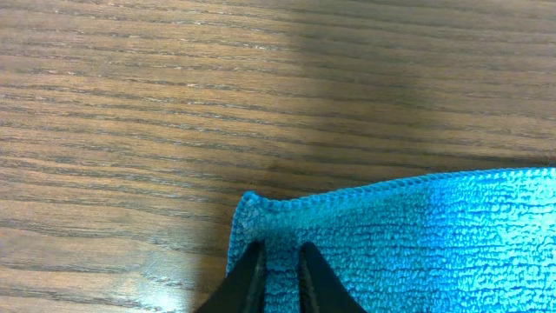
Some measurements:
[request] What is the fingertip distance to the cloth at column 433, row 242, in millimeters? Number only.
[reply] 54
